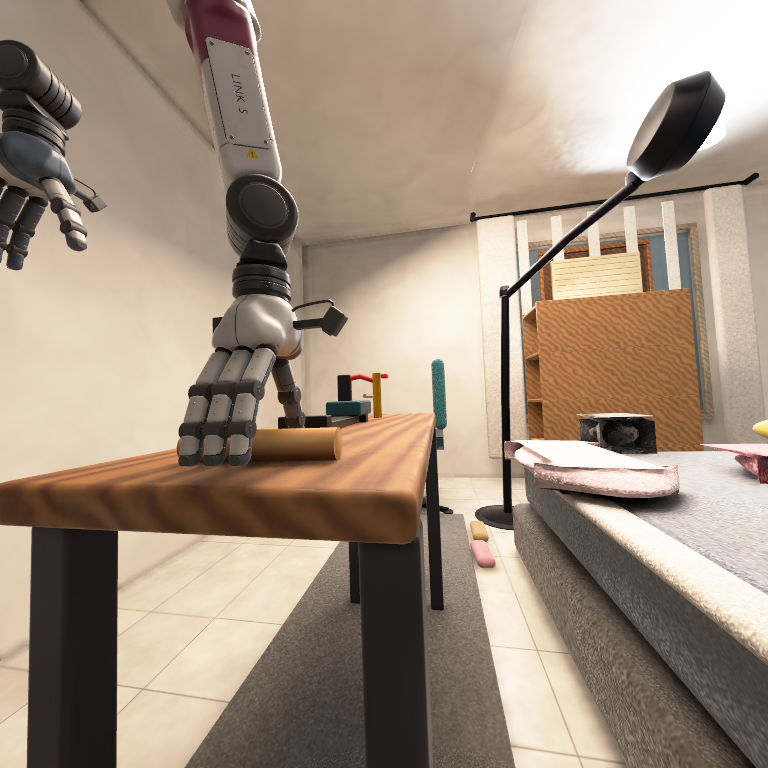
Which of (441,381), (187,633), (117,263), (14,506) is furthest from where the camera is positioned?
(441,381)

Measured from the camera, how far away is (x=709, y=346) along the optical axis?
2839 millimetres

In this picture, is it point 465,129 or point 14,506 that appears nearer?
point 14,506

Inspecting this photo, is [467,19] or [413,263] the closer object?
[467,19]

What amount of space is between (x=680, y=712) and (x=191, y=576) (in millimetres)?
1818

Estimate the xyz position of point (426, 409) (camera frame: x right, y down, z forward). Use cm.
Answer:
(45.7, 27.4, 327.8)

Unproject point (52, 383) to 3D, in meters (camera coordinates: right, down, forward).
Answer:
(-1.327, -0.002, 1.220)

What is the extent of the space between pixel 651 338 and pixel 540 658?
2.105m

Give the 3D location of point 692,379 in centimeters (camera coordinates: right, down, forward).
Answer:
(205.9, -3.0, 203.5)

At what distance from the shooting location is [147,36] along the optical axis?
1524 mm

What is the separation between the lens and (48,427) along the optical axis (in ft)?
3.942

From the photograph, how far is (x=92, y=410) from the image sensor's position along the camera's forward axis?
1.356 metres

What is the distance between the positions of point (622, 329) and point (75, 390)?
122.50 inches

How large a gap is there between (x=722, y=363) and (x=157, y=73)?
4.448 m

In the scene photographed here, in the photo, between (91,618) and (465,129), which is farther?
(465,129)

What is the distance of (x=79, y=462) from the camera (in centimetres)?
129.9

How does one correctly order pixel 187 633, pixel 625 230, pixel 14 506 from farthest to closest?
pixel 625 230, pixel 187 633, pixel 14 506

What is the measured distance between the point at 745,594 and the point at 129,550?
2.112 metres

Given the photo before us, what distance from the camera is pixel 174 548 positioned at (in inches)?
68.26

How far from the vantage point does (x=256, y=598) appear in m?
1.327

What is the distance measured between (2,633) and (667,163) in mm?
3051

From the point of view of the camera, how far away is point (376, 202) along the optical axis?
2874 millimetres

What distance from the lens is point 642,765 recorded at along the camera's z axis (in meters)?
0.600
